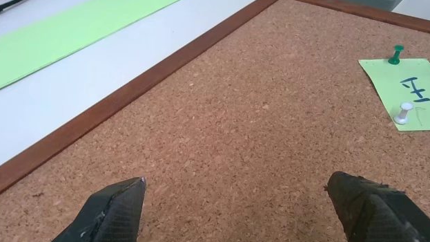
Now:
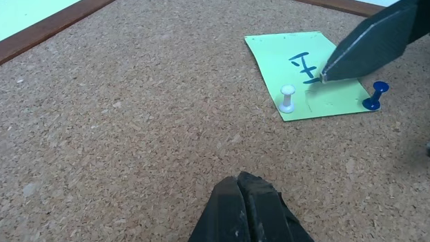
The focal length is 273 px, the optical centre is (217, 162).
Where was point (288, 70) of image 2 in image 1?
[399, 89]
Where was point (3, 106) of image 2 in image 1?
[185, 102]
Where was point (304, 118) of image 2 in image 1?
[416, 129]
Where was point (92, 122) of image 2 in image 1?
[250, 118]
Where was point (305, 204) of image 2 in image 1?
[420, 191]
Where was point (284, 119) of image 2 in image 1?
[398, 128]
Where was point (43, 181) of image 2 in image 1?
[226, 155]
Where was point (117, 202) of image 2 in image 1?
[280, 174]
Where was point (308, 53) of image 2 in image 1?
[416, 78]
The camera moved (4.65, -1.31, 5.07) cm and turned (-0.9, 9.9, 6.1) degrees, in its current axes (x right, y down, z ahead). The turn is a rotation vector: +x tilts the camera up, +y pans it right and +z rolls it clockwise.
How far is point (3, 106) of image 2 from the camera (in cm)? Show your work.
Same point in image 1: (185, 102)
Lens distortion: small
Corrected for the turn = (185, 102) rotated by (0.9, -9.9, -6.1) degrees = (129, 102)
Shift in x = 129 - 3 = 126 px
Pixels from centre = 129 - 217 = -88 px
Depth = (focal length · move right - pixels from centre · move ahead) / shift = (273 · 4.65 - (-88) · 5.07) / 126 = (1269.45 - (-446.16)) / 126 = 1715.61 / 126 = 13.6 cm
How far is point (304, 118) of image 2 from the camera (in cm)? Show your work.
Same point in image 1: (416, 129)
Lens distortion: small
Corrected for the turn = (416, 129) rotated by (0.9, -9.9, -6.1) degrees = (348, 112)
Shift in x = 348 - 304 = 44 px
Pixels from centre = 348 - 217 = 131 px
Depth = (focal length · move right - pixels from centre · move ahead) / shift = (273 · 4.65 - 131 · 5.07) / 44 = (1269.45 - 664.17) / 44 = 605.28 / 44 = 13.8 cm
